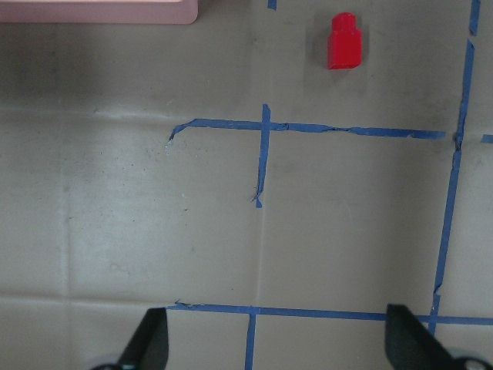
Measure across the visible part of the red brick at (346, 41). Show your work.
Actual size ≈ 3.8 cm
Opposite edges: (327, 41), (362, 41)
Apparent size = 362 − 327 = 35 px
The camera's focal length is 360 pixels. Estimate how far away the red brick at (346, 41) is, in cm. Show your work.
Distance from the camera = focal length × actual size / apparent size = 360 × 3.8 / 35 = 39.1 cm
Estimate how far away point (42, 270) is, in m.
0.467
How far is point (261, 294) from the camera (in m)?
0.471
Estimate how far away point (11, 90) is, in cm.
43.3
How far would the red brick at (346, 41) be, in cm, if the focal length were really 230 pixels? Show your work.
Distance from the camera = focal length × actual size / apparent size = 230 × 3.8 / 35 = 25.0 cm
